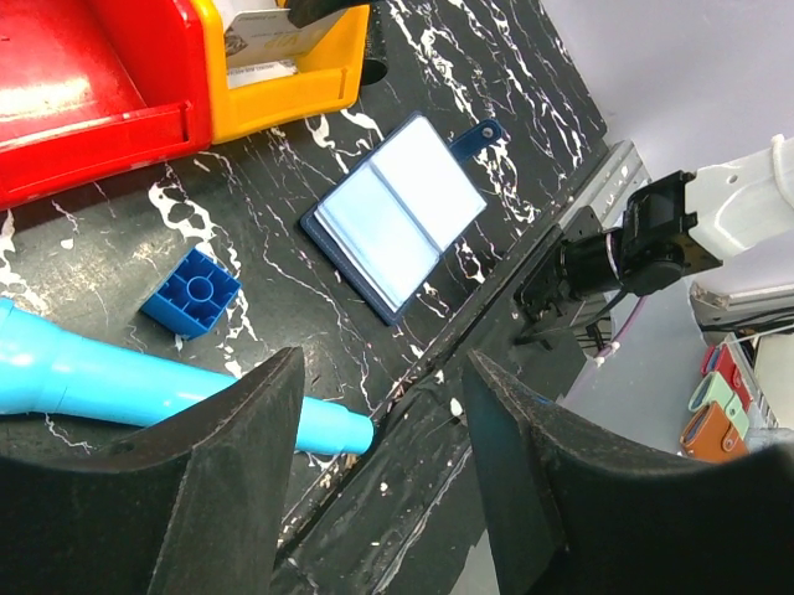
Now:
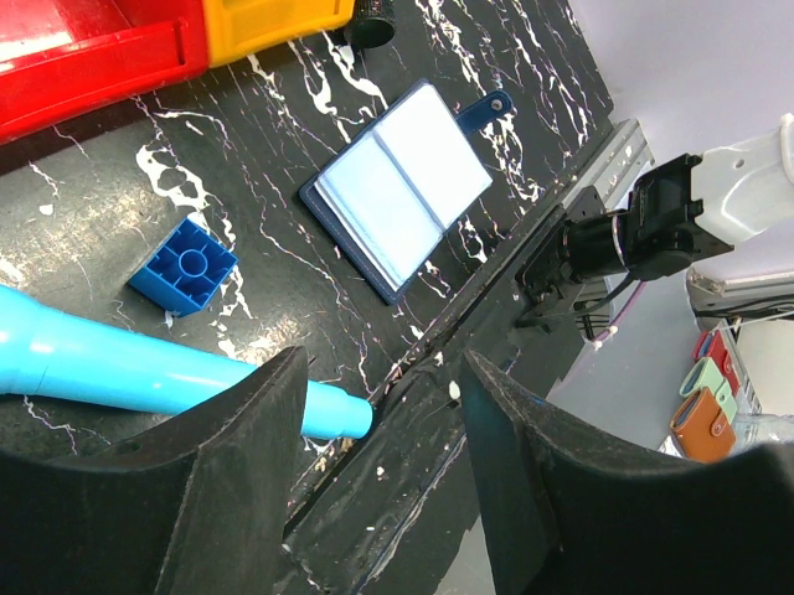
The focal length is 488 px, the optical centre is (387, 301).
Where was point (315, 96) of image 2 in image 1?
[314, 131]
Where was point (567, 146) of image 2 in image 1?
[562, 169]
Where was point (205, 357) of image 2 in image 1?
[212, 377]
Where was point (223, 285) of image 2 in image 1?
[230, 310]
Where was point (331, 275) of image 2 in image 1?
[332, 298]
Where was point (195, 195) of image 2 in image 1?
[202, 226]
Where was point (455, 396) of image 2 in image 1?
[457, 412]
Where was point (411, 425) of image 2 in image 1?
[413, 442]
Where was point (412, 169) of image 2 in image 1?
[408, 196]
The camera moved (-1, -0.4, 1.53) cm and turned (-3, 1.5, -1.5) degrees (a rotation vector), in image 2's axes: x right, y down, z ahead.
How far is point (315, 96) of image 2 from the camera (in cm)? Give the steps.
Match in image 1: (314, 131)
Lens distortion: small
Without the rotation = (314, 131) rotated by (3, -1.5, 1.5) degrees = (304, 99)
Parallax in x = 304 - 315 = -11 px
Pixels from centre = 304 - 387 = -83 px
Depth = (focal length · move right - pixels from centre · move ahead) / parallax = (488 · (-1) - (-83) · 1.53) / (-11) = (-488 - (-126.99)) / (-11) = -361.01 / (-11) = 32.8 cm
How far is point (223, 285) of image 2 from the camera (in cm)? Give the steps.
Match in image 1: (230, 310)
Lens distortion: small
Without the rotation = (230, 310) rotated by (3, -1.5, 1.5) degrees = (216, 280)
Parallax in x = 216 - 223 = -7 px, too small to triangulate
Depth ≈ 27.8 cm
